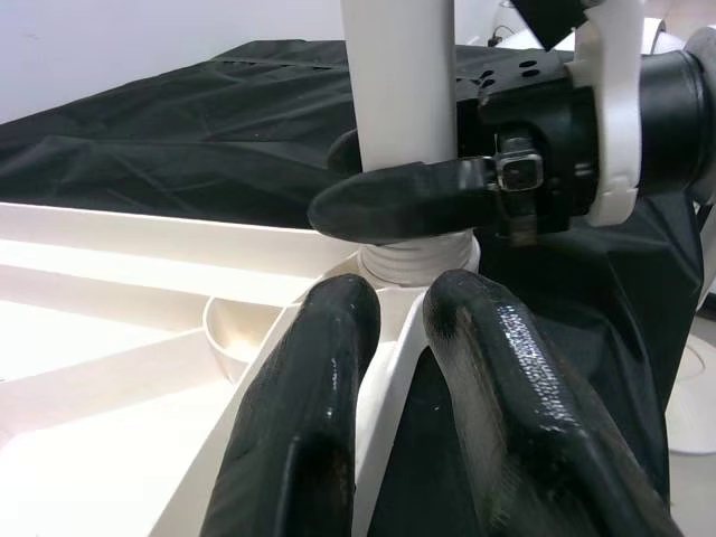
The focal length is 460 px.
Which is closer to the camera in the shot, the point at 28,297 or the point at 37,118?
the point at 28,297

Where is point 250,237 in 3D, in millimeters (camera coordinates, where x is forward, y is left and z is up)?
(222, 54, 15)

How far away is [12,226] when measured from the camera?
293 mm

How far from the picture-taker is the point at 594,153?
0.139 m

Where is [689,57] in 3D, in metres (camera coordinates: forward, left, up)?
(0.139, -0.101, 0.065)

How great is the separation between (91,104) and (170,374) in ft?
1.308

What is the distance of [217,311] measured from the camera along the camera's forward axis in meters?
0.206

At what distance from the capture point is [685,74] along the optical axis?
0.137 m

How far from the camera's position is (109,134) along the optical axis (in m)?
0.425

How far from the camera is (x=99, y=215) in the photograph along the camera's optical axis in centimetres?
25.7

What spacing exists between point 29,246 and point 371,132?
252mm

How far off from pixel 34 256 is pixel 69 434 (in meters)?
0.140

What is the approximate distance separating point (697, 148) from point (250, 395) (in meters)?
0.150

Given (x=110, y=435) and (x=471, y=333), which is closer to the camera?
(x=471, y=333)

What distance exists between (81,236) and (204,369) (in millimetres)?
139

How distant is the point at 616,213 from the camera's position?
14.6 centimetres

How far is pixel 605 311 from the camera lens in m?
0.212

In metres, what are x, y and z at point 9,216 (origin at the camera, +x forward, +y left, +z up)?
(0.291, 0.227, 0.034)

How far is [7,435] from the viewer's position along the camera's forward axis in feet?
0.626

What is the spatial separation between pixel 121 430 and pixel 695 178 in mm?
231

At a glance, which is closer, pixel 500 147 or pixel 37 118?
pixel 500 147

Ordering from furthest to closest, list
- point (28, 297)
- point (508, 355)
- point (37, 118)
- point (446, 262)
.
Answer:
point (37, 118) → point (28, 297) → point (446, 262) → point (508, 355)

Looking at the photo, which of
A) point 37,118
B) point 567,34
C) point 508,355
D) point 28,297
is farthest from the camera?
point 37,118
